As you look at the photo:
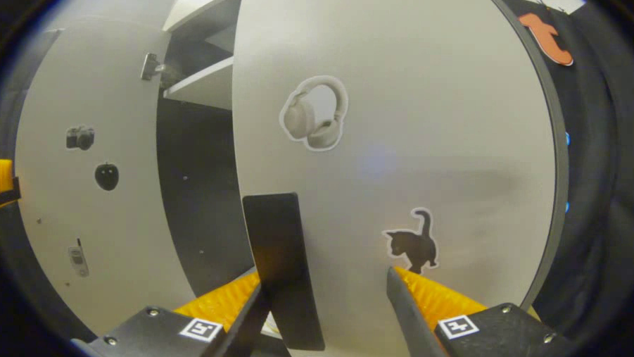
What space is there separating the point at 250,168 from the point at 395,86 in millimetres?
115

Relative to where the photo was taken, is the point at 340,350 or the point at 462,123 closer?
the point at 462,123

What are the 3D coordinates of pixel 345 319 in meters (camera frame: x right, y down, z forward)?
(0.021, 0.131, 0.151)

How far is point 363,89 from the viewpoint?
0.424 ft

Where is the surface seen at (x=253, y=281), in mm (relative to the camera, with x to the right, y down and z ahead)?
(-40, 72, 124)

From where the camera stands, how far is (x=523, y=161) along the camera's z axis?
0.336 ft

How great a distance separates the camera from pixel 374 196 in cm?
13.5

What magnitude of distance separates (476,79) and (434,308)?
6.13 inches

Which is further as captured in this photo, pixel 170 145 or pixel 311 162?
pixel 170 145

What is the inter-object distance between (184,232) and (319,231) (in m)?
0.31

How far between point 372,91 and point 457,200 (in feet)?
0.31

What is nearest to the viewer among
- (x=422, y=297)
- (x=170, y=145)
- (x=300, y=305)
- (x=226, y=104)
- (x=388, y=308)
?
(x=422, y=297)

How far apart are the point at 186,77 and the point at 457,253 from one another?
0.49 metres

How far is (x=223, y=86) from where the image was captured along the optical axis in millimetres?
322

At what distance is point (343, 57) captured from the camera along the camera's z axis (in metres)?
0.13

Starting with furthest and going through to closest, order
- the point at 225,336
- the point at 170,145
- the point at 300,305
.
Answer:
the point at 170,145, the point at 300,305, the point at 225,336

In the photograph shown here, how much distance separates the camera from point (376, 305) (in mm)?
142

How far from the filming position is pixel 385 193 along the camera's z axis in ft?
0.43

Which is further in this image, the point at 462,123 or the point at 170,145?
the point at 170,145

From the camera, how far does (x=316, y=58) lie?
0.14m

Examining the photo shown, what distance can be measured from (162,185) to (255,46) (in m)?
0.29

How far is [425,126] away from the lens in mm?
121

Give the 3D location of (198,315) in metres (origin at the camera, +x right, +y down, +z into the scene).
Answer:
(-0.058, 0.073, 0.077)
